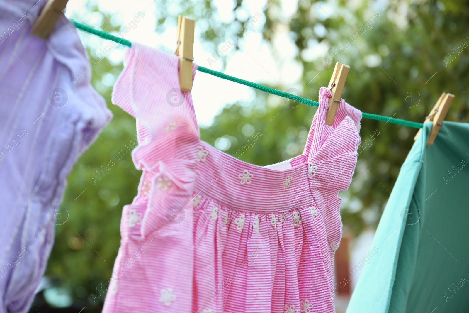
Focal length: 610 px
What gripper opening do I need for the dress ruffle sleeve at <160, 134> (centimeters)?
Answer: Best guess: 5.6 centimeters.
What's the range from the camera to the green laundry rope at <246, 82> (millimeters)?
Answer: I'd say 640 millimeters.
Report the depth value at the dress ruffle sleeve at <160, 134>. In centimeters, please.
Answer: Close to 55.5 centimeters.
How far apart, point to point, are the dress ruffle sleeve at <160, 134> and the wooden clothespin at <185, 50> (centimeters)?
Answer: ~9.0 centimeters
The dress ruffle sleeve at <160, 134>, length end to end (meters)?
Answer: Maybe 0.162 meters.
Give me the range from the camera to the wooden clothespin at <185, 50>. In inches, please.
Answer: The wooden clothespin at <185, 50> sits about 23.1 inches away.
